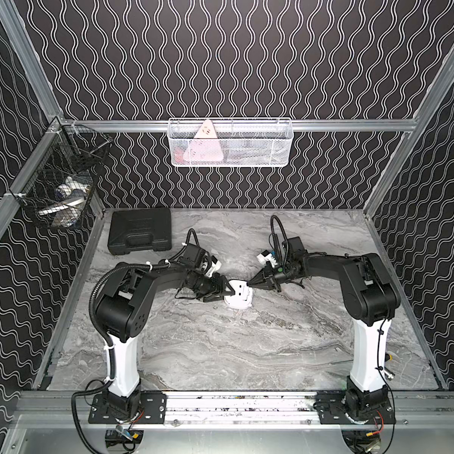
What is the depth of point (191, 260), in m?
0.83
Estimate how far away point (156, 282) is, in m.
0.56
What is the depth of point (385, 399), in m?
0.66
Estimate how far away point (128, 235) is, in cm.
105.8
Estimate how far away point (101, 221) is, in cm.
122.5
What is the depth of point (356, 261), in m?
0.63
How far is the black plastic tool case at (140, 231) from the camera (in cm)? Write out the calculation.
Real span ≈ 23.8 cm
Edge pixels: (108, 232), (171, 230)
Span in the image = √((171 - 108)² + (232 - 230)²) = 63 px
Focal length ≈ 280 px
Depth = focal length · real span / span in the image = 280 · 23.8 / 63 = 105.8 cm
